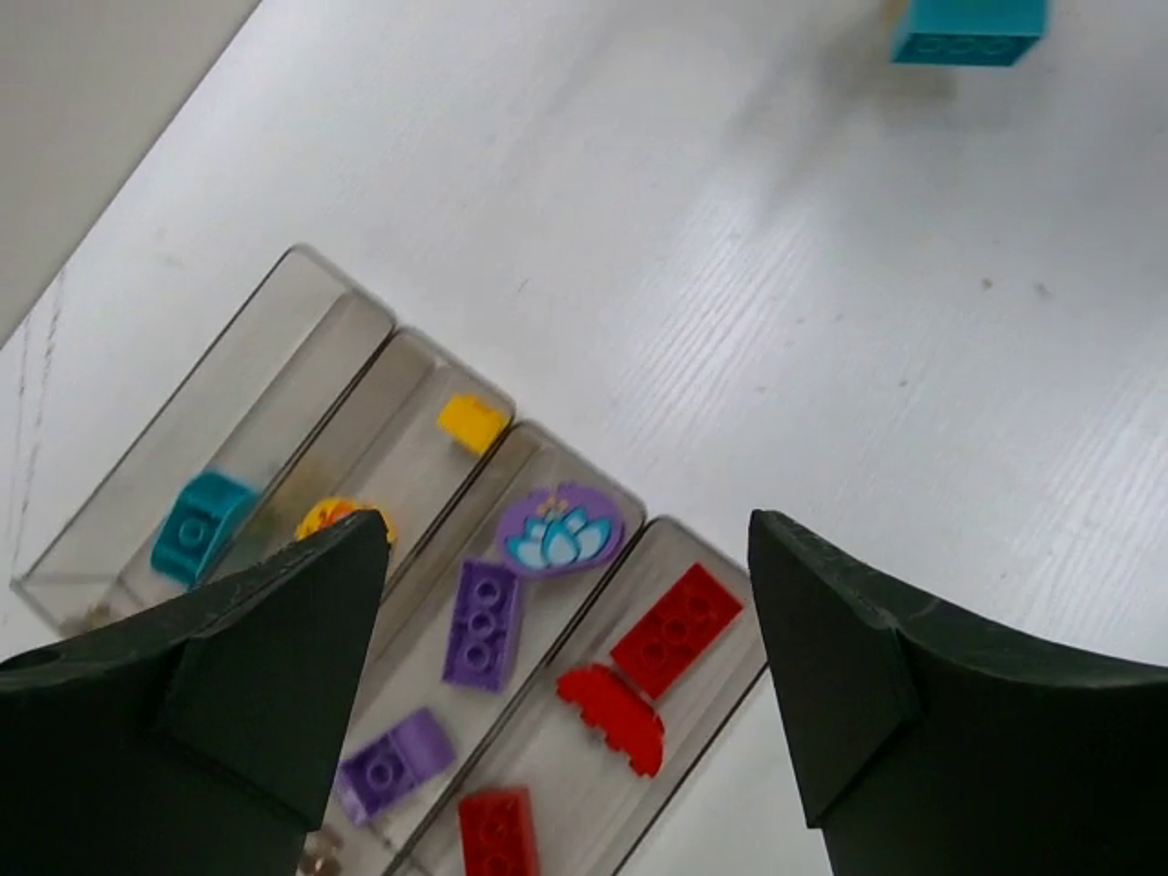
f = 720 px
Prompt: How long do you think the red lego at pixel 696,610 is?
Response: about 6.3 cm

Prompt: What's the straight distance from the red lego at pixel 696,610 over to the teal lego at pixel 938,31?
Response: about 30.4 cm

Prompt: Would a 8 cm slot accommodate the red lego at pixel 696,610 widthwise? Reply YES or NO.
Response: YES

